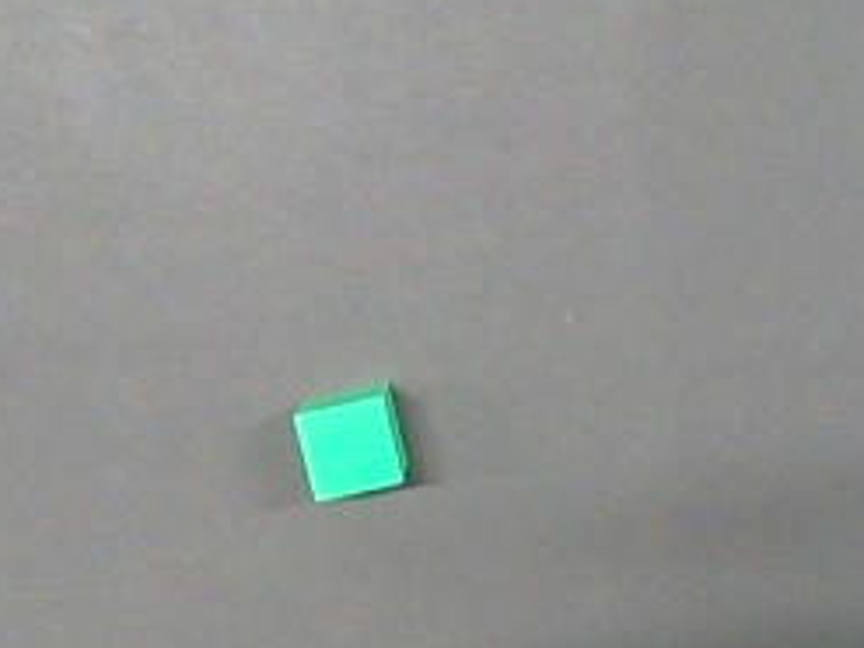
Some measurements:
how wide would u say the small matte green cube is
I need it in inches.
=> 1.6 in
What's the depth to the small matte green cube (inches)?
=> 20.5 in
